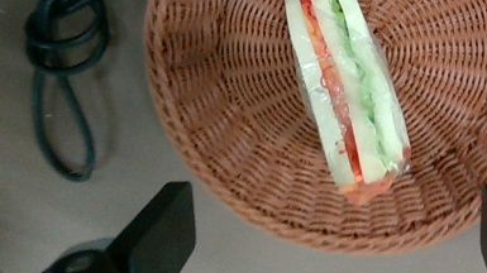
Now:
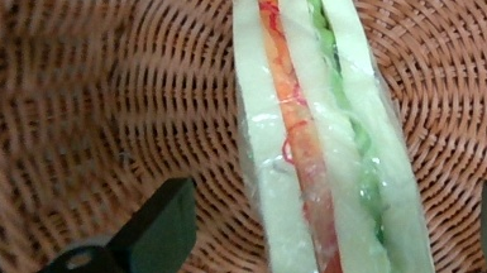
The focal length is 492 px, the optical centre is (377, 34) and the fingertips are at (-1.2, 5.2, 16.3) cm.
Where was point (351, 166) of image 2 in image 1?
[355, 86]
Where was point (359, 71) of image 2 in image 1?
[360, 35]
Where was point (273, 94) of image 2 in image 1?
[313, 52]
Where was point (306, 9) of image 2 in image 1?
[327, 1]
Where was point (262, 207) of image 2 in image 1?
[313, 110]
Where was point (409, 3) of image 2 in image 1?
out of view
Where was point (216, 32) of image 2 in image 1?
[277, 16]
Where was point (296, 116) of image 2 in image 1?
[326, 63]
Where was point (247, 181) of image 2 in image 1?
[304, 103]
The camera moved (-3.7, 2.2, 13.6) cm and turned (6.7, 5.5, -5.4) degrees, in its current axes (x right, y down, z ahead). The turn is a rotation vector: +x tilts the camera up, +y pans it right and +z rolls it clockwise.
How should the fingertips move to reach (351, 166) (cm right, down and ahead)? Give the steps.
Same point in image 1: (355, 86)
Lens distortion: small
Without the rotation = (355, 86) rotated by (-6.7, -5.5, 5.4) degrees = (299, 141)
Disparity in x = 299 - 351 = -52 px
Pixels from centre = 299 - 377 = -78 px
Depth = (focal length * move right - pixels from centre * move ahead) / disparity = (492 * (-3.7) - (-78) * 13.6) / (-52) = (-1820.4 - (-1060.8)) / (-52) = -759.6 / (-52) = 14.6 cm
Right of the camera = (x - centre x) * depth / focal length = (351 - 377) * 14.6 / 492 = -0.8 cm
Down from the camera = (y - centre y) * depth / focal length = (166 - 34) * 14.6 / 492 = 3.9 cm
From the fingertips = (right, down, depth) - fingertips = (-0.8, 3.9, 14.6) - (-1.2, 5.2, 16.3) = (0.4, -1.3, -1.7) cm
Would closing now pinch that exact spot? maybe
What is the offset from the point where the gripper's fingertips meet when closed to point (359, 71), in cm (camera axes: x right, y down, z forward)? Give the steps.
Same point in image 1: (360, 35)
Lens distortion: small
Without the rotation = (360, 35) rotated by (-6.7, -5.5, 5.4) degrees = (309, 89)
Disparity in x = 309 - 359 = -50 px
Pixels from centre = 309 - 377 = -68 px
Depth = (focal length * move right - pixels from centre * move ahead) / disparity = (492 * (-3.7) - (-68) * 13.6) / (-50) = (-1820.4 - (-924.8)) / (-50) = -895.6 / (-50) = 17.9 cm
Right of the camera = (x - centre x) * depth / focal length = (359 - 377) * 17.9 / 492 = -0.7 cm
Down from the camera = (y - centre y) * depth / focal length = (71 - 34) * 17.9 / 492 = 1.3 cm
From the fingertips = (right, down, depth) - fingertips = (-0.7, 1.3, 17.9) - (-1.2, 5.2, 16.3) = (0.5, -3.9, 1.6) cm
Would closing now pinch that exact spot? no
